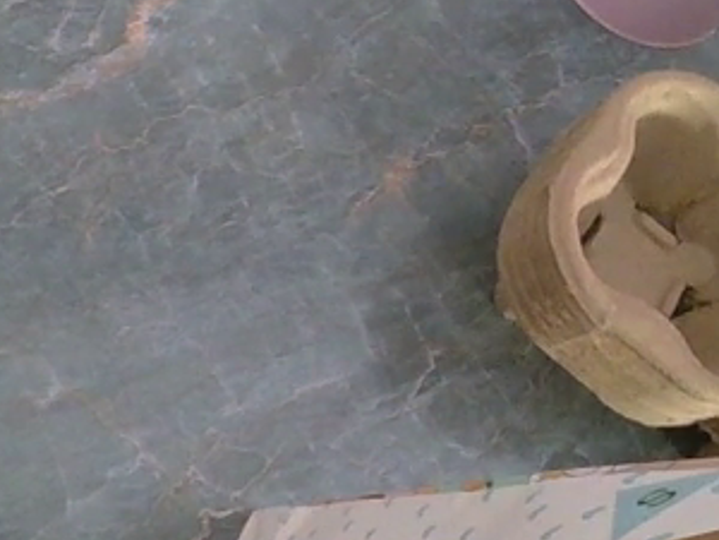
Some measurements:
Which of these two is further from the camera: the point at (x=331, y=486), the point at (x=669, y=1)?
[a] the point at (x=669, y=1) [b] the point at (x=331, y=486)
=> a
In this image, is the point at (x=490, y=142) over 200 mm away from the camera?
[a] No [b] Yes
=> b
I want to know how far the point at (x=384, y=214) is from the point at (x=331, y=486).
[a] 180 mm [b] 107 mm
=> b
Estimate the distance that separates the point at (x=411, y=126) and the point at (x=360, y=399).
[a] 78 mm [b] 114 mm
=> b
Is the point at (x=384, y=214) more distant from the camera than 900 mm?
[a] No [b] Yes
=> a
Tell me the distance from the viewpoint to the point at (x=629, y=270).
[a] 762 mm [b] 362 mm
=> b
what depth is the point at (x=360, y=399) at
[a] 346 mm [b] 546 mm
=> a
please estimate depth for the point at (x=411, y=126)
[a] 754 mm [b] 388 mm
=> b
